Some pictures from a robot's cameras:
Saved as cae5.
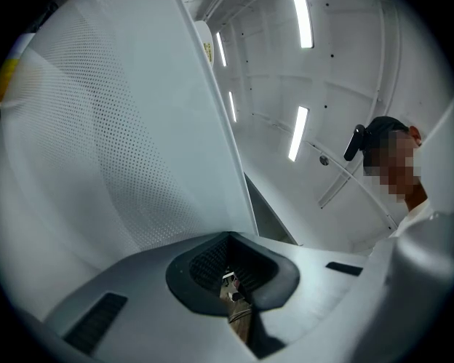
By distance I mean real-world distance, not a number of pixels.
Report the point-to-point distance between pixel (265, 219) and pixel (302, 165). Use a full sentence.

The vector from pixel (265, 219) to pixel (302, 165) has a length of 267 centimetres.

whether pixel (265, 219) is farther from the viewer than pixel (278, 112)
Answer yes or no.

Yes.

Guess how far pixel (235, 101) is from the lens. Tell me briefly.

Pixel (235, 101) has a depth from the camera of 436 centimetres.

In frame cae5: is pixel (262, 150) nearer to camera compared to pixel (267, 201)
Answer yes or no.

No.

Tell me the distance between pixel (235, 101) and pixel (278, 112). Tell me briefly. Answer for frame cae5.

Going straight from pixel (235, 101) to pixel (278, 112) covers 238 centimetres.

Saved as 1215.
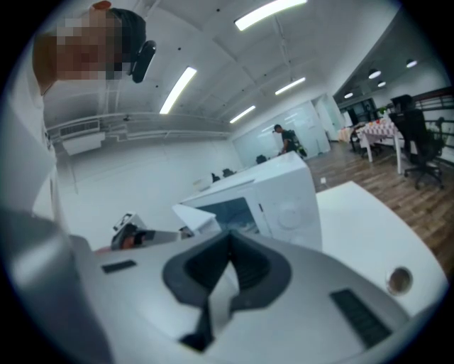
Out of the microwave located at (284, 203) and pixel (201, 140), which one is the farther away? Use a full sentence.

Of the microwave located at (284, 203) and pixel (201, 140), the more distant from the viewpoint is pixel (201, 140).

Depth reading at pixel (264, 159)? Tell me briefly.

The distance between the lens and pixel (264, 159) is 501 centimetres.

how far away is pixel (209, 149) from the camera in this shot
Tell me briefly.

The photo places pixel (209, 149) at a depth of 460 centimetres.

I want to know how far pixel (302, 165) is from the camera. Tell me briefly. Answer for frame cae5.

The camera sees pixel (302, 165) at a depth of 286 centimetres.

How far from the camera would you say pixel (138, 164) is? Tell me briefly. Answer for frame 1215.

The camera's distance to pixel (138, 164) comes out to 242 centimetres.

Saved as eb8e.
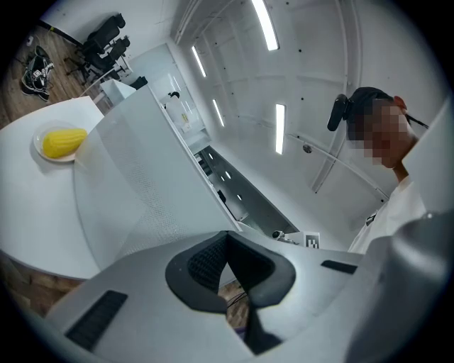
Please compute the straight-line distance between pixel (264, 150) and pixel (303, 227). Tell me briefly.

The distance of pixel (264, 150) from pixel (303, 227) is about 312 centimetres.

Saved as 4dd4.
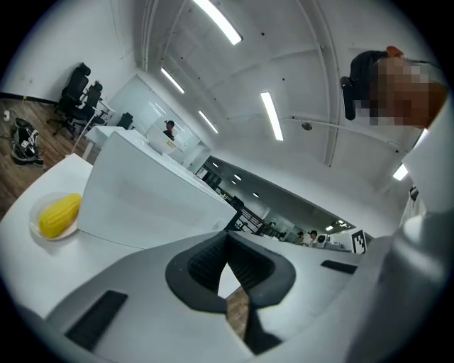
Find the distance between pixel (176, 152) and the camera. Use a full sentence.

From the viewpoint of this photo, pixel (176, 152) is 493 centimetres away.

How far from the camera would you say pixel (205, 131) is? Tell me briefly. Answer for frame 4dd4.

The photo places pixel (205, 131) at a depth of 541 centimetres.

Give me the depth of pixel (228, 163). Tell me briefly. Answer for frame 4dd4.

Along the camera's viewing axis, pixel (228, 163) is 492 centimetres out.

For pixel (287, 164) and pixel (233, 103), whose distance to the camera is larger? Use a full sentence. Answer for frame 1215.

Given pixel (287, 164) and pixel (233, 103), the farther one from the lens is pixel (233, 103).

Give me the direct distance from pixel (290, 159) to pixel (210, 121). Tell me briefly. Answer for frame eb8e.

The distance separating pixel (290, 159) and pixel (210, 121) is roughly 429 centimetres.

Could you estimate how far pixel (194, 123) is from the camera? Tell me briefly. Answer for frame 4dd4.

The camera sees pixel (194, 123) at a depth of 494 centimetres.

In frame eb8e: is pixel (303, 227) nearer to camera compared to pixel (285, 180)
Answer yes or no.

Yes.

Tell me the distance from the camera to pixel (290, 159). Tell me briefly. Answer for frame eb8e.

The z-distance from the camera to pixel (290, 159) is 319 centimetres.

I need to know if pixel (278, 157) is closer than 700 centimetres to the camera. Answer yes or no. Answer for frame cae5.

Yes.

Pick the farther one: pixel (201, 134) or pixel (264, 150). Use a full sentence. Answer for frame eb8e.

Of the pair pixel (201, 134) and pixel (264, 150), the one farther out is pixel (201, 134).

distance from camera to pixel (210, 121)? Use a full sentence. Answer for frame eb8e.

From where the picture was taken, pixel (210, 121) is about 522 centimetres away.

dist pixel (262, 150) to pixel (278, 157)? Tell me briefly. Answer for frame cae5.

distance from pixel (262, 150) to pixel (278, 157) is roughly 77 centimetres

